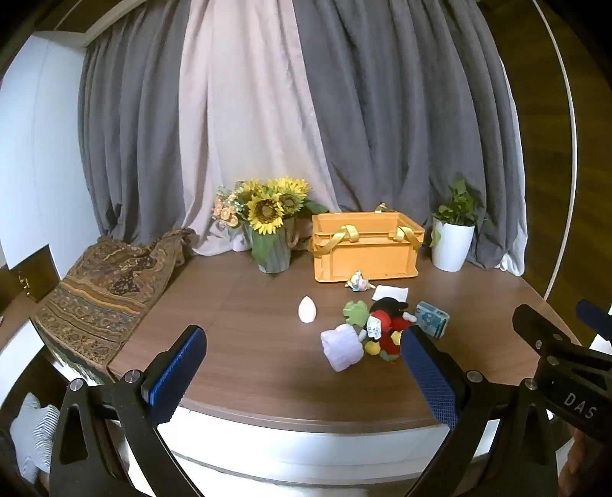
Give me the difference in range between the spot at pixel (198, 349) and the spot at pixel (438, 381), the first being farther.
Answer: 0.028 m
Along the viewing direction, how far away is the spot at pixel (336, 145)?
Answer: 0.665 m
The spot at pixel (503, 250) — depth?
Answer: 0.551 m
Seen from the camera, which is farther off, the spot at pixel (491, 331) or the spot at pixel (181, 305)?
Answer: The spot at pixel (181, 305)
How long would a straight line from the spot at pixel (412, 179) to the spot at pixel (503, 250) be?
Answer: 0.387 m
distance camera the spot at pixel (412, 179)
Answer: 0.629 m
